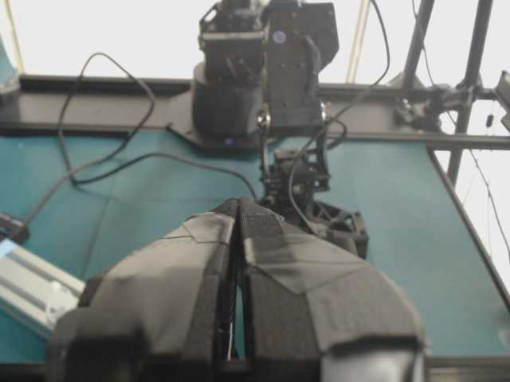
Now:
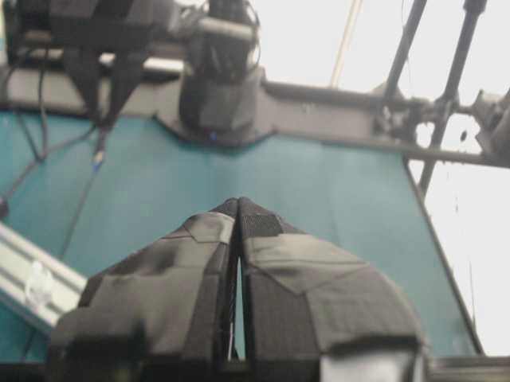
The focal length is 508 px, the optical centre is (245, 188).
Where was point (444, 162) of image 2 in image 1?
[471, 150]
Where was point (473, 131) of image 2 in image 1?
[499, 115]
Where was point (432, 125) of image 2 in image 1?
[455, 112]
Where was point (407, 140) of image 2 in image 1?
[431, 130]
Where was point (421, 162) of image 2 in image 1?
[448, 151]
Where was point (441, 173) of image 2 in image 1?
[469, 161]
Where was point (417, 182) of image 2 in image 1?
[445, 171]
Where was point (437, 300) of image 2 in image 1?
[478, 291]
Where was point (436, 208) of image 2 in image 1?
[466, 196]
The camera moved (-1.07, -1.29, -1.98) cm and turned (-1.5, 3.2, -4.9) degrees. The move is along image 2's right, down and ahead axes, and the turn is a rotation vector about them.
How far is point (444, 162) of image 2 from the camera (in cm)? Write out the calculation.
In image 1: (471, 150)
Lens distortion: small
Without the rotation = (471, 150) rotated by (1.5, -3.2, 4.9) degrees = (441, 155)
Parallax in y = 155 - 162 = -7 px, too small to triangulate
Depth ≈ 83.9 cm
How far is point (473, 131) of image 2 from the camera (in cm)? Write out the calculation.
In image 1: (499, 115)
Lens distortion: small
Without the rotation = (499, 115) rotated by (1.5, -3.2, 4.9) degrees = (471, 124)
Parallax in y = 124 - 131 = -7 px, too small to triangulate
Depth ≈ 92.8 cm
